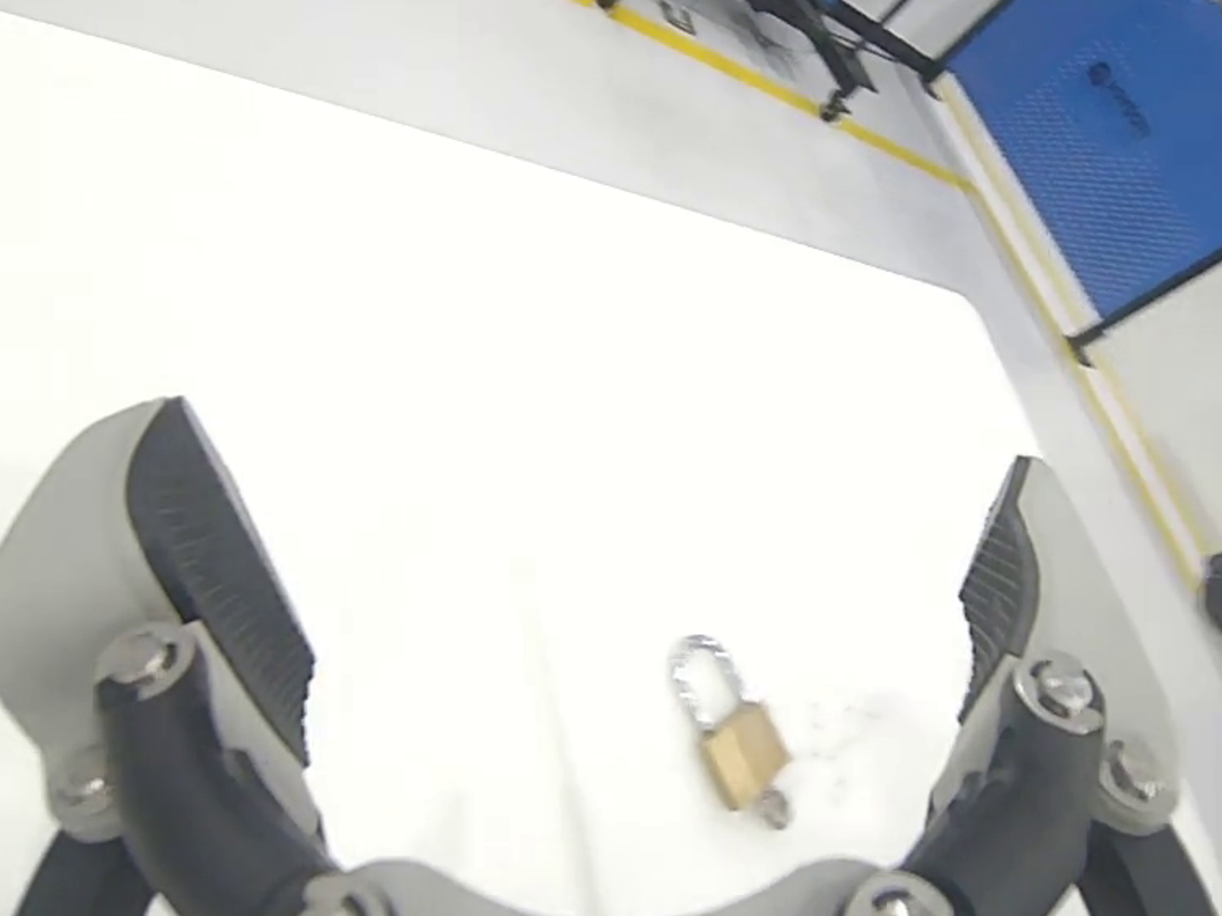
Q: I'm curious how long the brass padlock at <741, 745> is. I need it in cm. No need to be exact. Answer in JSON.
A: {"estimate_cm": 10}
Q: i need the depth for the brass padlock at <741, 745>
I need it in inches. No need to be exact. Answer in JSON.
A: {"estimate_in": 14}
